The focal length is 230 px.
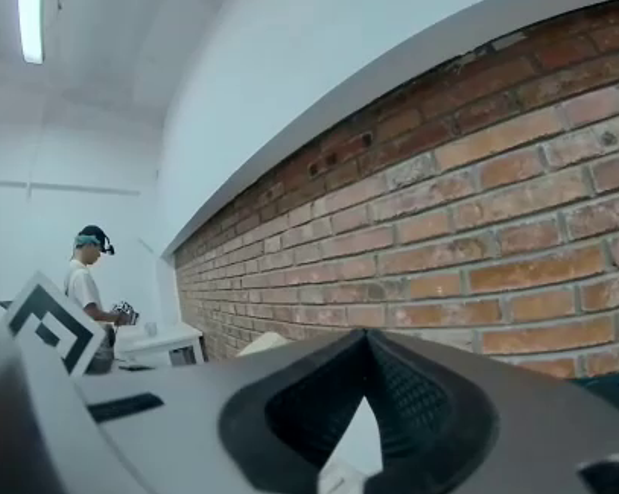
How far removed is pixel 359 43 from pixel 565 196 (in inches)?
17.91

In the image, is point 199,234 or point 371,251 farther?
point 199,234

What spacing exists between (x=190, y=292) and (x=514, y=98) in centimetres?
222.7

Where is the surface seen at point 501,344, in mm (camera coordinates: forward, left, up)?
(304, -322, -185)

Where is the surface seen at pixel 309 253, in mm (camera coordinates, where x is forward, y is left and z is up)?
(680, 1, -18)

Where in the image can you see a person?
[84,275]

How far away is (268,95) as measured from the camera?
57.0 centimetres

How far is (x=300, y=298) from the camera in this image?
2.384 ft

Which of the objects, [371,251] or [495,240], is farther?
[371,251]

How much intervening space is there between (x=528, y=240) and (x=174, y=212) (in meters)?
1.899

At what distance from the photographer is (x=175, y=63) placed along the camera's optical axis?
1.887 m

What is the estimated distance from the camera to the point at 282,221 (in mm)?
786

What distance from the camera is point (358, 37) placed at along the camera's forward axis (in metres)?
0.326

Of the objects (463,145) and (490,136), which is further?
(463,145)

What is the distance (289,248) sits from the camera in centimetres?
75.5

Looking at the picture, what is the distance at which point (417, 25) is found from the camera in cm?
23.7

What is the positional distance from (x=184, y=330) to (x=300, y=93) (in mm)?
2111

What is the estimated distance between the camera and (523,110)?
23.7 centimetres
